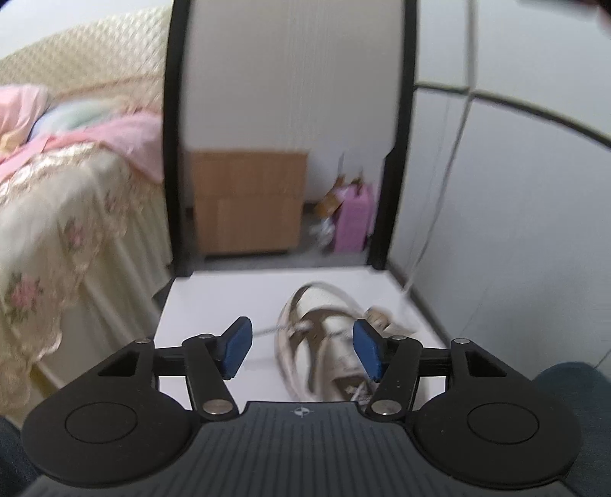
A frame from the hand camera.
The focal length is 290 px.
does the point at (451, 335) sit further than 100 cm away from the lens
Answer:
no
Figure out whether the point at (299, 163) or the point at (532, 174) is nearer the camera.
Answer:
the point at (532, 174)
How far away from the viewer does the point at (396, 279) sit (cm)?
Answer:
108.1 cm
Looking at this photo, what's the depth of the point at (282, 115) (cm)?
Answer:
33.9 cm
Estimate the distance from the camera to the point at (244, 22). Measure in cm.
Answer:
26.9 cm
How far does the camera sit from the point at (243, 234) (cm)?
Answer:
107.4 cm
